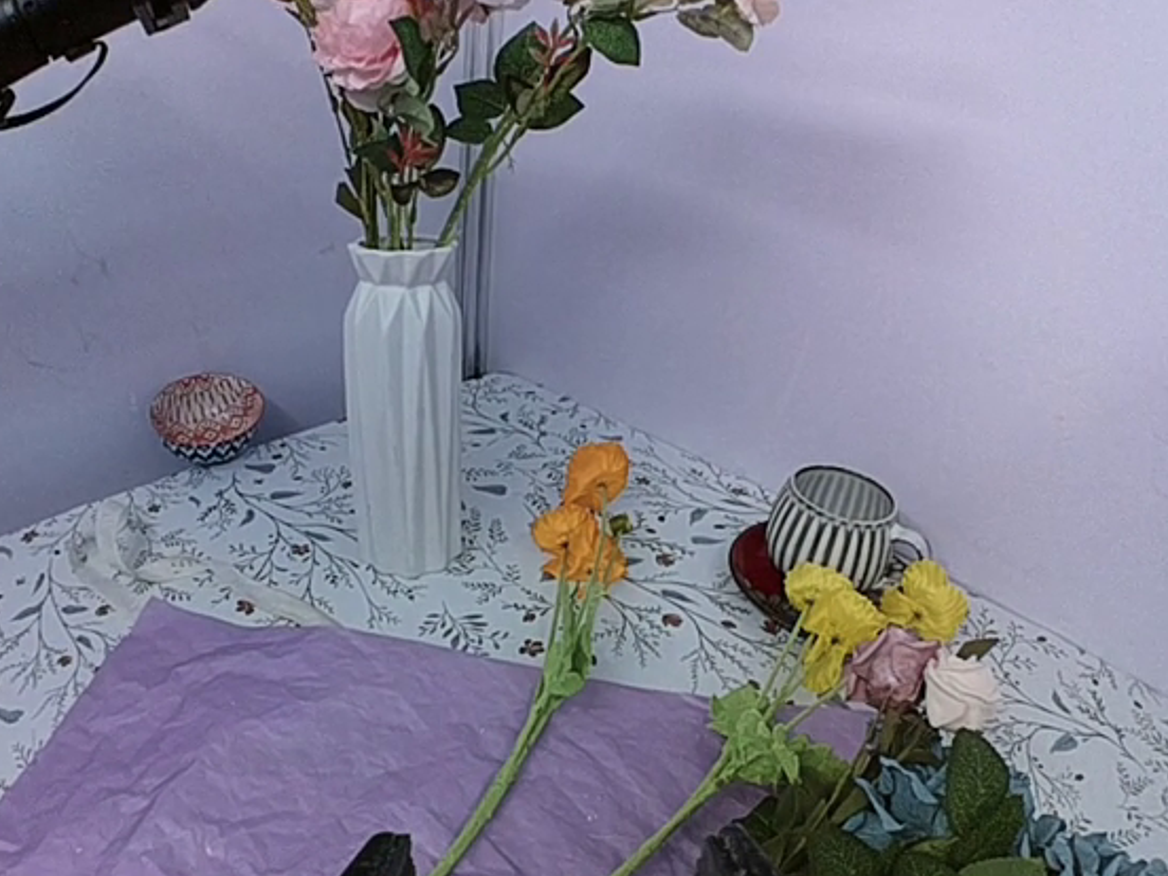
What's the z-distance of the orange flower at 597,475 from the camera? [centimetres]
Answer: 57.3 centimetres from the camera.
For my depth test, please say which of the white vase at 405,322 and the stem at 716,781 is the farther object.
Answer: The white vase is farther.
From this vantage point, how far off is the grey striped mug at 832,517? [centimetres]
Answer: Around 48.0 centimetres.
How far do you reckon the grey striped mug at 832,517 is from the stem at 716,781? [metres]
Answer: That's roughly 0.219 metres.
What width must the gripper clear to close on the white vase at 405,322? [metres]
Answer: Maybe 0.075 metres.
